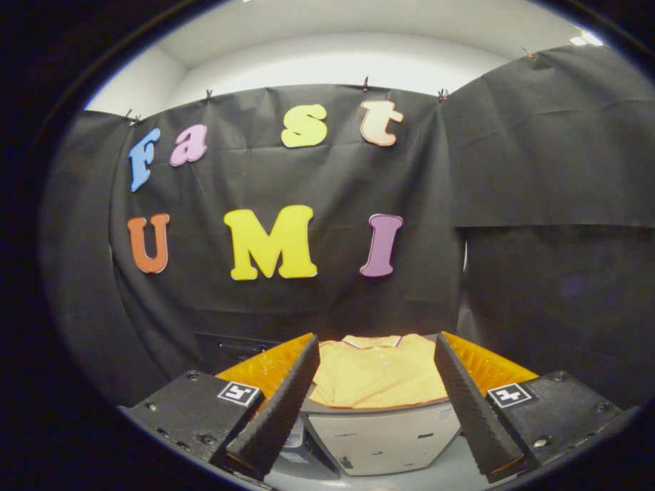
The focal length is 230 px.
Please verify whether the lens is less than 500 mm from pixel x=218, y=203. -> no
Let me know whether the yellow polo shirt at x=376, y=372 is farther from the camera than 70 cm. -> no
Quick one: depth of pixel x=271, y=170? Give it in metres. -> roughly 0.874 m
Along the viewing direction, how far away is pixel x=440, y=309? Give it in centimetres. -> roughly 82.1 cm
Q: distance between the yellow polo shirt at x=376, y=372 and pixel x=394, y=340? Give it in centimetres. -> roughly 14.1 cm
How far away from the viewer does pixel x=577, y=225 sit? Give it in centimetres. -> roughly 31.3 cm
